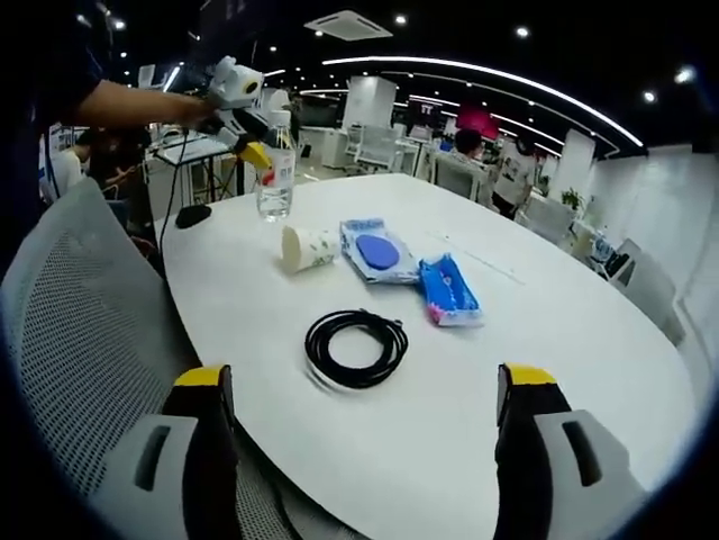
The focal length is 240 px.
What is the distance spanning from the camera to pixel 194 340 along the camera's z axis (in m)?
0.228

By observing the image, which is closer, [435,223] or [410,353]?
[410,353]

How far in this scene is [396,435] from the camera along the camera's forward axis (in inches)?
7.47

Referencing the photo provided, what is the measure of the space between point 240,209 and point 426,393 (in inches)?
22.65

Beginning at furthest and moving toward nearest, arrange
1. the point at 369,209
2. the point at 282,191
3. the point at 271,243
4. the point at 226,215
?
the point at 369,209, the point at 226,215, the point at 271,243, the point at 282,191

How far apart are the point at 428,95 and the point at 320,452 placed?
22.661 feet

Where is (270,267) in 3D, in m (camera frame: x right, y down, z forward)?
(-0.158, 0.002, 0.378)

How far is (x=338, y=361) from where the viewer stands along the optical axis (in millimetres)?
257

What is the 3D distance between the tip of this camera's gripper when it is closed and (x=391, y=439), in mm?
129

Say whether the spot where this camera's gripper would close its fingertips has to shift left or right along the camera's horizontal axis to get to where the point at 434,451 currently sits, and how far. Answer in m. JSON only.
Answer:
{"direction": "right", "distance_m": 0.059}

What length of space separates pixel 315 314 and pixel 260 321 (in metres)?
0.075

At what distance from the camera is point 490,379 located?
258mm

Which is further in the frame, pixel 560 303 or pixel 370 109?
pixel 370 109

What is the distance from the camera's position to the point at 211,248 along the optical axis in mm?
389

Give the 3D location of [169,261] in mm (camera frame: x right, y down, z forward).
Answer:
(-358, -8, 329)

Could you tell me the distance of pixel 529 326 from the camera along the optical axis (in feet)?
1.170

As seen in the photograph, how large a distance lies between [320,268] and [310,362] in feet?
0.611

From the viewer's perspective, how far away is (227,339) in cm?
24.5

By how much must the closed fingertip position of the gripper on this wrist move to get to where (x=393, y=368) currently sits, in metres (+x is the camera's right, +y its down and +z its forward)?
(0.022, 0.061, 0.123)

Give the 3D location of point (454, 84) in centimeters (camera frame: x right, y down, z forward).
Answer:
(223.9, -448.1, 431.1)

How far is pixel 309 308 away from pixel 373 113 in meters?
6.225

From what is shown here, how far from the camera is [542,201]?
5.897ft

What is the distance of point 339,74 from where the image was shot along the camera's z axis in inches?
191.50

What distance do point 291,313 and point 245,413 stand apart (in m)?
0.151

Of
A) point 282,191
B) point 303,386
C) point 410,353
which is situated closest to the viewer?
point 303,386

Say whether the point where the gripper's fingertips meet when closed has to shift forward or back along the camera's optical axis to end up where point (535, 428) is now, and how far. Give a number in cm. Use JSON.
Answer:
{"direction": "back", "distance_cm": 8.0}
